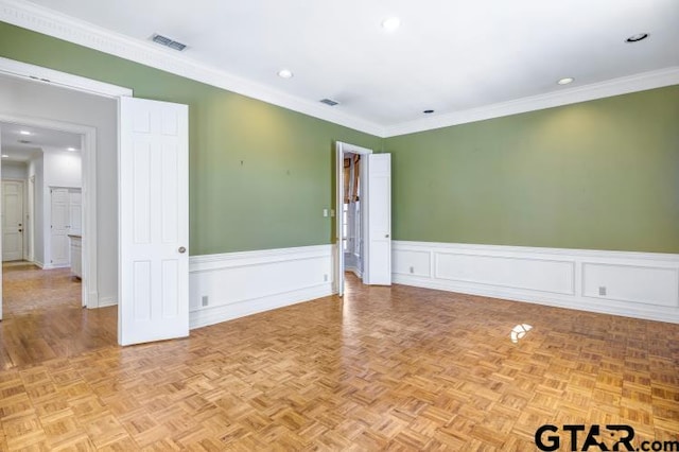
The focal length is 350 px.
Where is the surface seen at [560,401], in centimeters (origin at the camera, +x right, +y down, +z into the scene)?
(150, 119, 235)

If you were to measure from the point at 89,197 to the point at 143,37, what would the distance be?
8.44ft

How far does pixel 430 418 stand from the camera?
215 centimetres

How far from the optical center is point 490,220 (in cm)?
545

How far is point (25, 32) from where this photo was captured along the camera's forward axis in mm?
2822

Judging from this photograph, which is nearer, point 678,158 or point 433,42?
point 433,42

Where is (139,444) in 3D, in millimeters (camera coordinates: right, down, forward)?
(-1103, 1203, 1907)

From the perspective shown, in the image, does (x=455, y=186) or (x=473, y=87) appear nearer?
(x=473, y=87)

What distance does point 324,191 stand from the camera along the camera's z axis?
5.50 meters

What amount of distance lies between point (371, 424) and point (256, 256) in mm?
2867

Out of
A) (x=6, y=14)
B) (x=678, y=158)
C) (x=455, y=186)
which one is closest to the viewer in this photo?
(x=6, y=14)

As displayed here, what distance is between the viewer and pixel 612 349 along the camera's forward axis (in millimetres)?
3293

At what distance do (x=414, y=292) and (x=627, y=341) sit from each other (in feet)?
9.15

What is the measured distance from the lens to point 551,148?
16.0ft

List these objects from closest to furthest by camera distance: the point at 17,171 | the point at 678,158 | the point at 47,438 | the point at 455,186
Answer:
the point at 47,438 < the point at 678,158 < the point at 455,186 < the point at 17,171

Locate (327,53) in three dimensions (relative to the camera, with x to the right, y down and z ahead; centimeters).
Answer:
(-13, -181, 363)

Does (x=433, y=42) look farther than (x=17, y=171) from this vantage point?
No

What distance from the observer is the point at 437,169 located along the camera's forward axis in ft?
19.6

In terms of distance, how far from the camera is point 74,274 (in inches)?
272

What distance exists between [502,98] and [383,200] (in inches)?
96.1

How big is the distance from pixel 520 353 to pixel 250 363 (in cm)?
244

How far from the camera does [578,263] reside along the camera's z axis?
4691 mm

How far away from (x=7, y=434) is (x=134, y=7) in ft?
10.2
